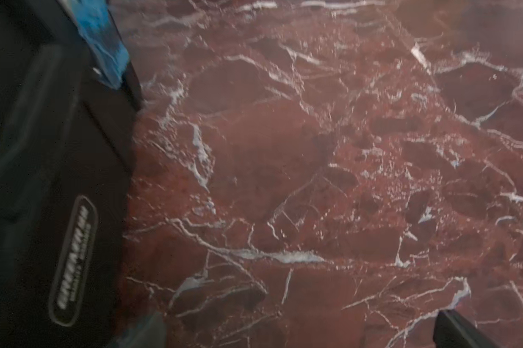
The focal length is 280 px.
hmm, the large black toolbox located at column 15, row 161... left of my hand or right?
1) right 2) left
2
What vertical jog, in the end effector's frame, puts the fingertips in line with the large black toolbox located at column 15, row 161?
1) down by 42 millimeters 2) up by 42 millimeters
2
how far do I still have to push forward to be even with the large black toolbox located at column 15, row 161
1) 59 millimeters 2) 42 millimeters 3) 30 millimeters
3
